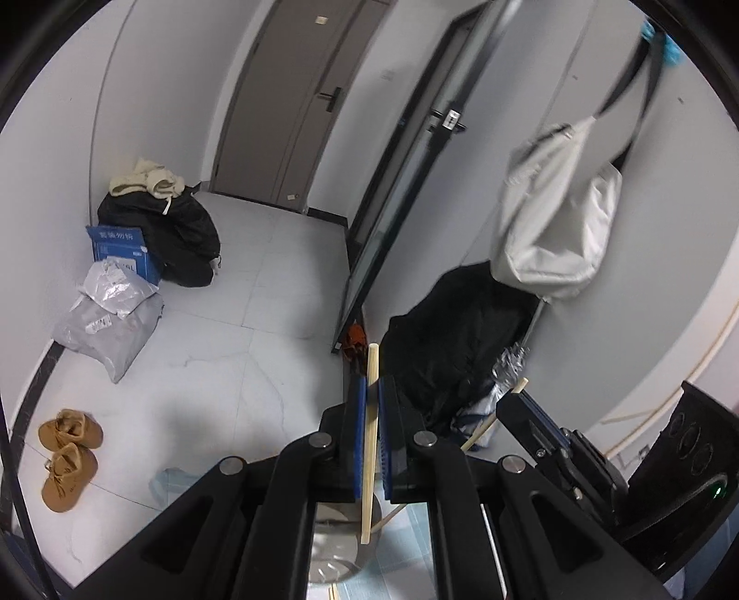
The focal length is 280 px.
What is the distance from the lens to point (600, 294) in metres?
0.333

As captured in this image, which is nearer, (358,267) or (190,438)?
(190,438)

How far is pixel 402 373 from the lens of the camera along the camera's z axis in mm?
532

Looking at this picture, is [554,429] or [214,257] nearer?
[554,429]

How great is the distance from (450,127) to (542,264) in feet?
1.818

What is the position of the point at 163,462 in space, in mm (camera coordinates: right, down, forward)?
(-588, 423, 573)

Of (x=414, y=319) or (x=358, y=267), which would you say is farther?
(x=358, y=267)

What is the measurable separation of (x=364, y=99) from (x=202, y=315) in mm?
1860

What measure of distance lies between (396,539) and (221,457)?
0.593 m

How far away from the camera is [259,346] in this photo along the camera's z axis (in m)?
1.066

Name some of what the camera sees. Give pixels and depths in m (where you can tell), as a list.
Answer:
- pale wooden chopstick (370, 438)
- white bag (554, 207): 0.325 m
- light blue tabletop (407, 516): 0.379 m

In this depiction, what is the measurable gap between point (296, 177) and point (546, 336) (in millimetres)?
2173

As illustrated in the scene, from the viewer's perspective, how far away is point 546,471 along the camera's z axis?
4.16 inches

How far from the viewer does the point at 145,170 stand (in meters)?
0.795

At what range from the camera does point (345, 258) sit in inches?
75.29

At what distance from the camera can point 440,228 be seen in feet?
2.786

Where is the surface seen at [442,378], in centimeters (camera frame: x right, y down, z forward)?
(12.4, 10.7, 45.8)

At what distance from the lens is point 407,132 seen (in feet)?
5.046
